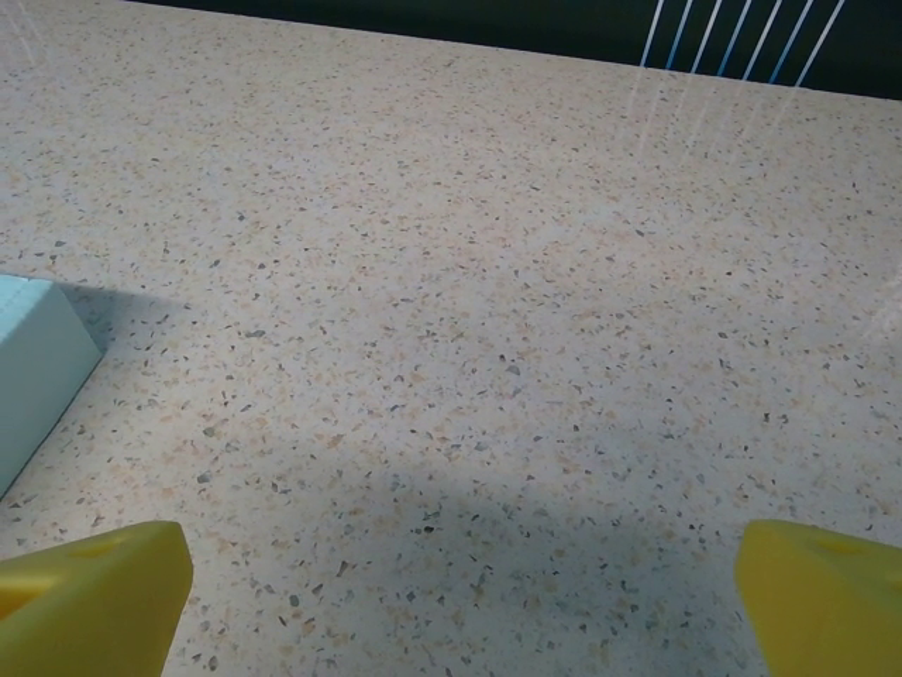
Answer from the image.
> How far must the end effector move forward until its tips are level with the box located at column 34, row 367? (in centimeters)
8.3
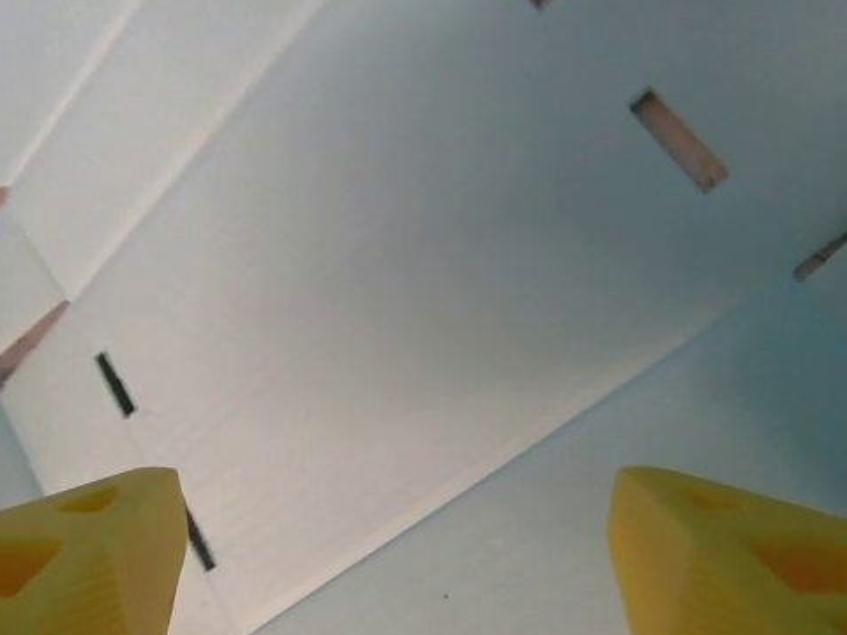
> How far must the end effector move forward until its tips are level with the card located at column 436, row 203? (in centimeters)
6.6
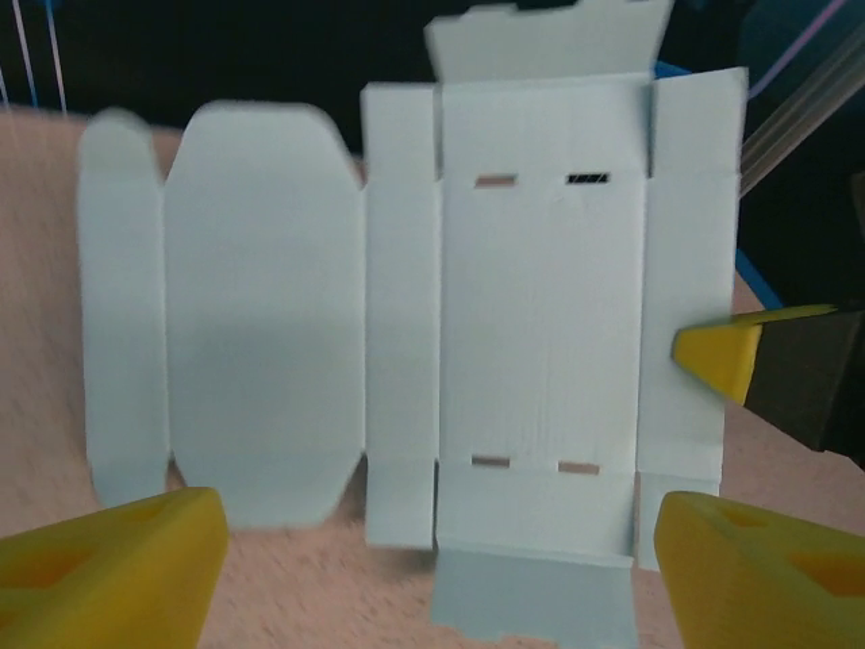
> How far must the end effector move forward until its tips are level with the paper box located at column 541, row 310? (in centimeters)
17.0
